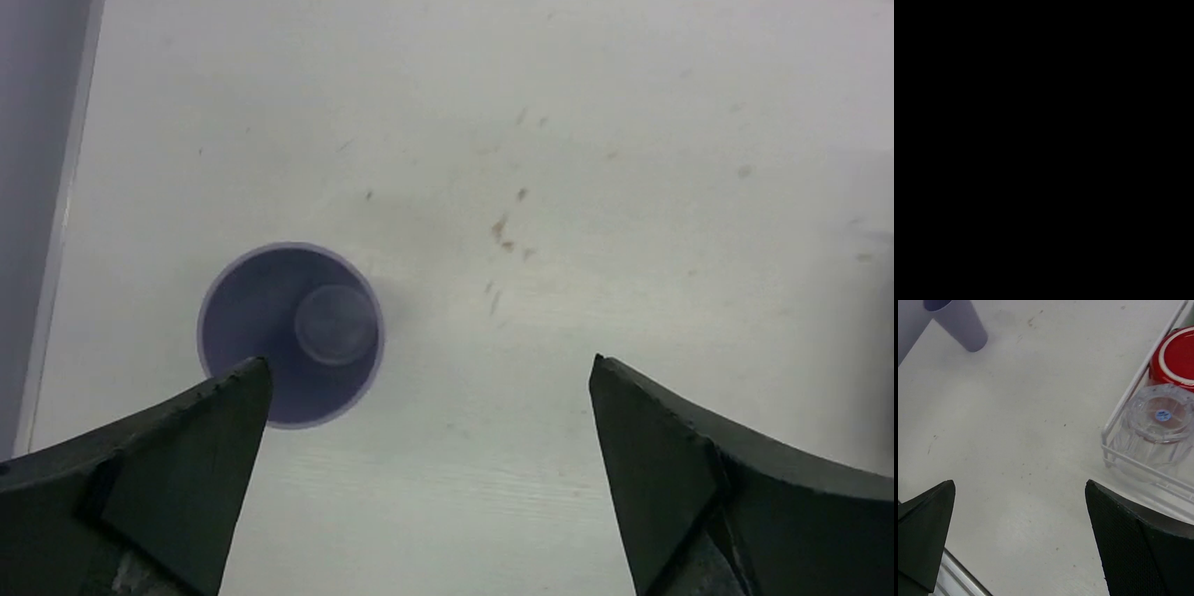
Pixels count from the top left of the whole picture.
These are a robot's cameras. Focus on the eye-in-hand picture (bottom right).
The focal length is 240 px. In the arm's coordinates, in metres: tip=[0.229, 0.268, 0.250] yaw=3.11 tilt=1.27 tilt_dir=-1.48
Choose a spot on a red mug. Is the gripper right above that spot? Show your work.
Red mug: pixel (1187, 355)
Spot straight below the gripper: (1079, 518)
Gap right in the picture ≈ 0.141 m
Gap up in the picture ≈ 0.141 m
Picture right, in the arm's axes = (cos(yaw), sin(yaw)) = (cos(3.11), sin(3.11)) = (-1.000, 0.032)
Picture up, in the arm's axes = (-sin(yaw), cos(yaw)) = (-0.032, -1.000)
Move = gap right × picture right + gap up × picture up = 0.141 × (-1.000, 0.032) + 0.141 × (-0.032, -1.000) = (-0.146, -0.136) m
Target = tip + move = (0.229, 0.268) + (-0.146, -0.136) = (0.083, 0.132) m
Distance to move = √((-0.146)² + (-0.136)²) = 0.200 m
Lined up (within 0.02 m)? 0.200 ≥ 0.02, so no
